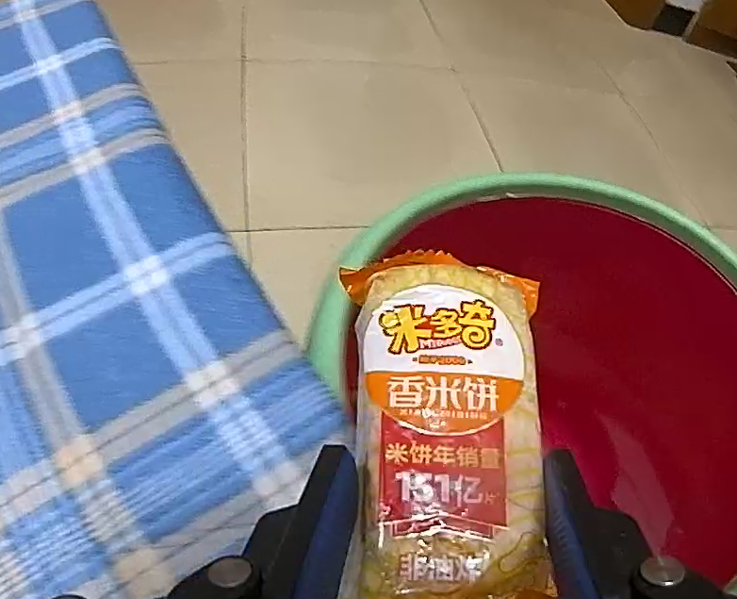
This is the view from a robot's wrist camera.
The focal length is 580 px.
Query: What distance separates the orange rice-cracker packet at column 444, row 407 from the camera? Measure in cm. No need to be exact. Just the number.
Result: 11
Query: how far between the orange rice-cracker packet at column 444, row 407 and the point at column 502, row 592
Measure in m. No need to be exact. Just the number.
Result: 0.04
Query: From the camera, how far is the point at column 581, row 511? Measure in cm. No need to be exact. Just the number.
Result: 9
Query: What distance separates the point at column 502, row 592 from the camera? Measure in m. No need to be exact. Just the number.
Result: 0.09
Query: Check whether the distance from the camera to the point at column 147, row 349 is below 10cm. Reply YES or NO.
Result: NO
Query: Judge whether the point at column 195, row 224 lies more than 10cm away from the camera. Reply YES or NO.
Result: YES
